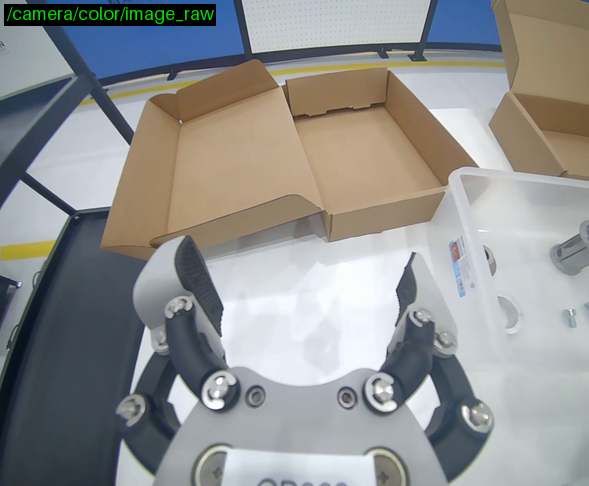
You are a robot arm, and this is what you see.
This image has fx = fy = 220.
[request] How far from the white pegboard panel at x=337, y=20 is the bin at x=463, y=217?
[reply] 179.1 centimetres
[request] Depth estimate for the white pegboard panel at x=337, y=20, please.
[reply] 131.1 centimetres
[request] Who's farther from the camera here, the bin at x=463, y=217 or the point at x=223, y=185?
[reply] The point at x=223, y=185
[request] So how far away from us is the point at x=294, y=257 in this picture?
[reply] 28.8 centimetres
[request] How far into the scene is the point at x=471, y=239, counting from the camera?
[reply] 19.3 centimetres
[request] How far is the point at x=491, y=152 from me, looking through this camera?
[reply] 36.1 centimetres
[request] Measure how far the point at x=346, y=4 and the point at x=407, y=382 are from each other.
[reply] 192.8 centimetres
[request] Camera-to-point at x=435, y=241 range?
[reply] 27.1 centimetres
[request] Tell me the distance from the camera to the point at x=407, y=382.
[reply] 6.4 centimetres
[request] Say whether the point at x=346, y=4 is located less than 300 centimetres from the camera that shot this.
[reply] Yes
